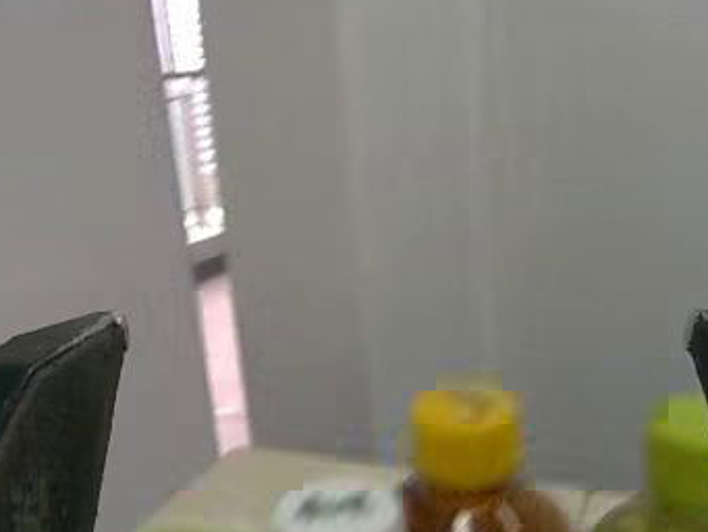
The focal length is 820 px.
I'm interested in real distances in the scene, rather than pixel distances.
A straight line from pixel column 391, row 213 to pixel column 445, row 437 would be 0.764 m long.
In camera coordinates, pixel column 219, row 28 has a depth of 0.964 m.
The picture puts pixel column 106, row 348 at a depth of 0.092 m.
The Euclidean distance from pixel column 470, row 530 to pixel column 106, row 348 measures 0.147 m.
Of the two, pixel column 391, row 213 and pixel column 445, row 437, the one nearest the camera is pixel column 445, row 437.
Looking through the camera, pixel column 28, row 449 is about 0.070 m away.
Between pixel column 470, row 530 and pixel column 370, row 82, the one lying at greater depth is pixel column 370, row 82.
